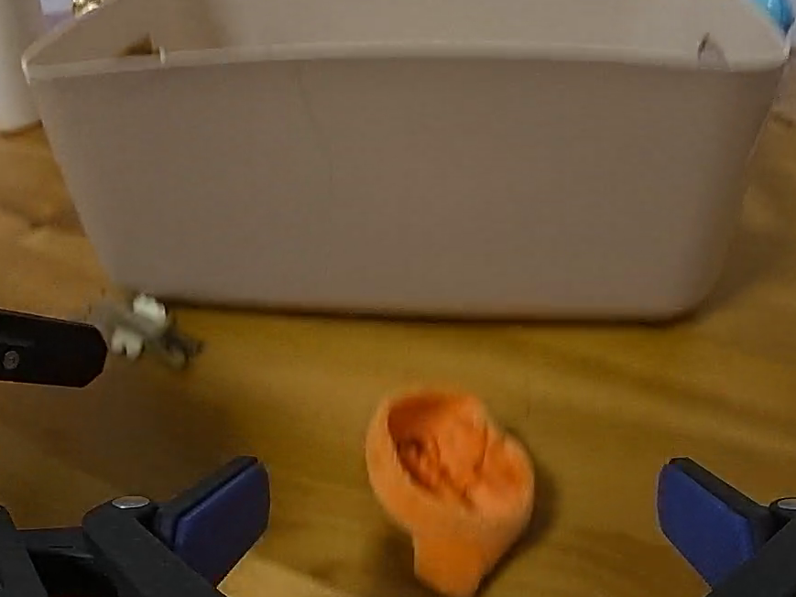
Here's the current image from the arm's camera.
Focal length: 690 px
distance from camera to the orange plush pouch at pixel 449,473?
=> 19.4 centimeters
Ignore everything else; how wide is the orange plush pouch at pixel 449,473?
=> 4.3 centimeters
